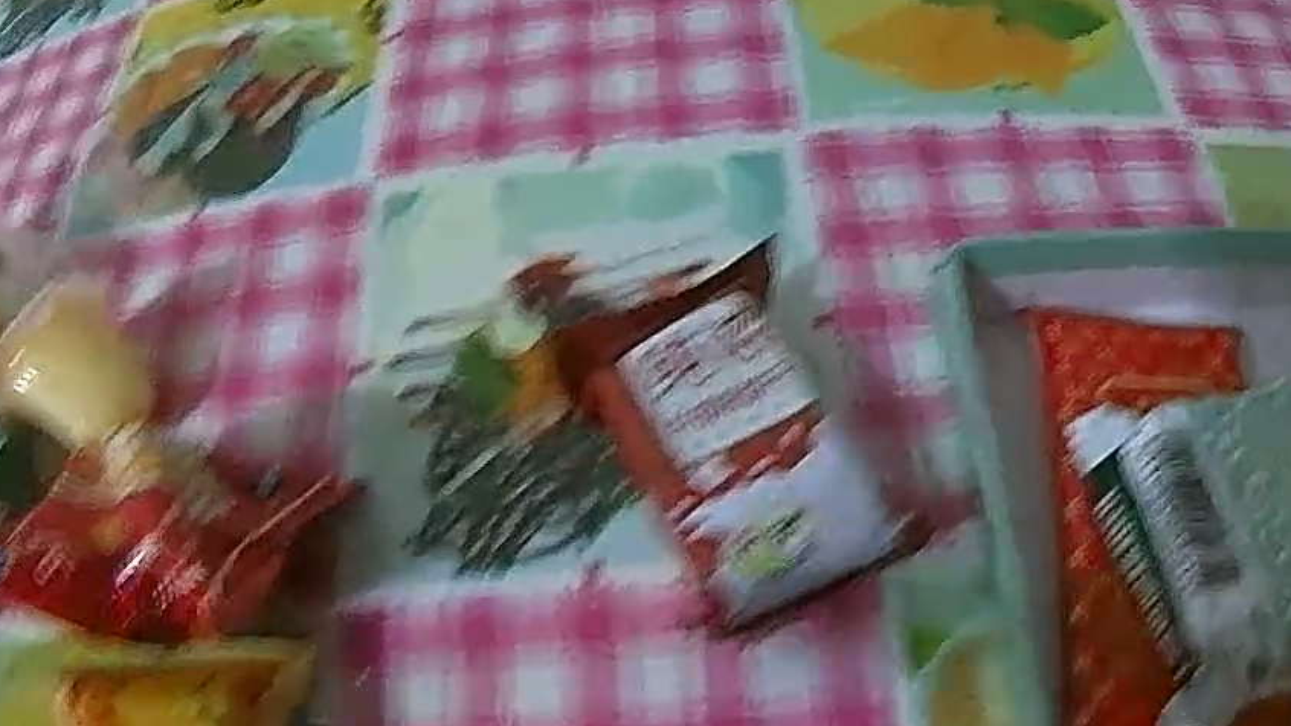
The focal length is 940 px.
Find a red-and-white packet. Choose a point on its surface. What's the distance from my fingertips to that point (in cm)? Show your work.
Where the fingertips would meet: pixel (740, 715), depth ≈ 13.1 cm
Red-and-white packet: pixel (775, 513), depth ≈ 18.3 cm
Ahead = object depth - fingertip depth = 18.3 - 13.1 = 5.2 cm
Right of the fingertips ≈ 0.7 cm
Down from the fingertips ≈ -2.6 cm
Distance = √(ahead² + right² + down²) = √(5.2² + 0.7² + (-2.6)²) = 5.9 cm
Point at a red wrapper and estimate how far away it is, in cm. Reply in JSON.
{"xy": [148, 540], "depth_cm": 15.4}
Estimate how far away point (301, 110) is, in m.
0.262
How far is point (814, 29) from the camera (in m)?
0.269
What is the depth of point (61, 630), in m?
0.198
